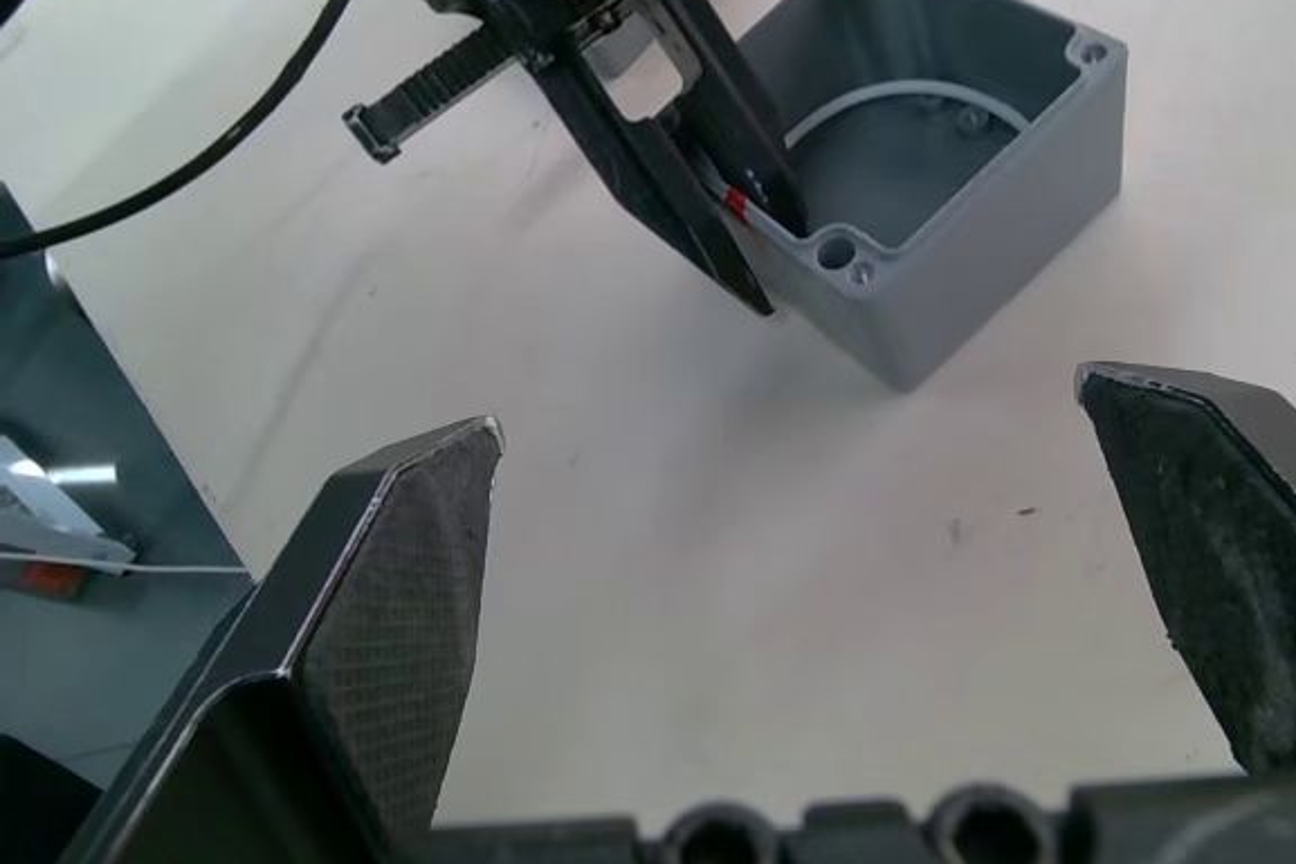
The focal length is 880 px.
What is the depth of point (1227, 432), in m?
0.075
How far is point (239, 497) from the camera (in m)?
0.243
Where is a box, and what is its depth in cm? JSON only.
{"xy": [991, 274], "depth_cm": 18.1}
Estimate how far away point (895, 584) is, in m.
0.173
